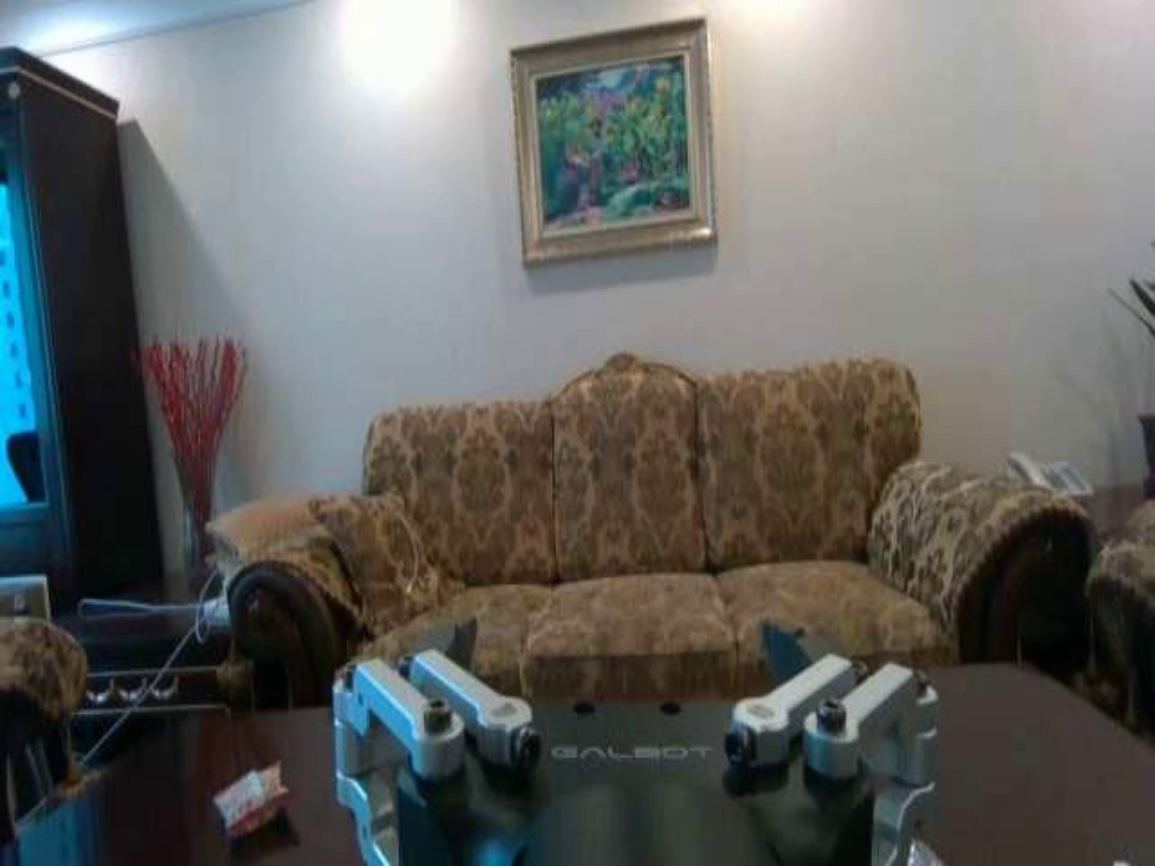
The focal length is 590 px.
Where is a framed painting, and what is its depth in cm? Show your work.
Position in the image: (614, 138)
Edges: (519, 147), (711, 134)
Size in the image = √((711 - 519)² + (147 - 134)²) = 192 px
True size ≈ 77.0 cm
Distance from the camera = focal length × true size / size in the image = 590 × 77.0 / 192 = 236.6 cm
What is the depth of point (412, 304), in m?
2.488
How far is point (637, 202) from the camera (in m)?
2.348
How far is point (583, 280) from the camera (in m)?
2.396
